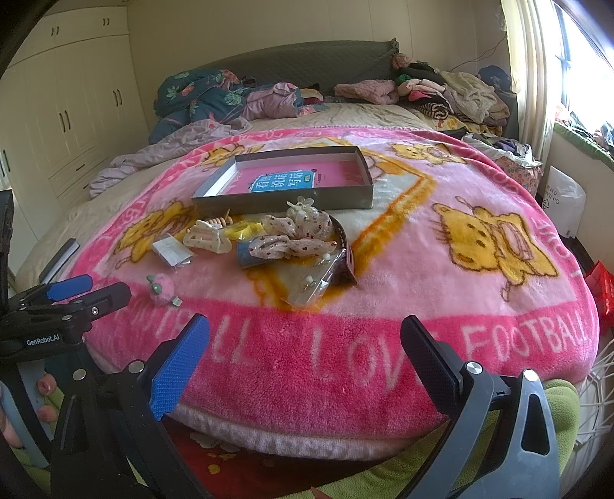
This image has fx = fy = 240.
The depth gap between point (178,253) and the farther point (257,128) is 769 millimeters.
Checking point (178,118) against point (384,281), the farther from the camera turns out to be point (178,118).
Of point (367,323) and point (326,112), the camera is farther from point (326,112).
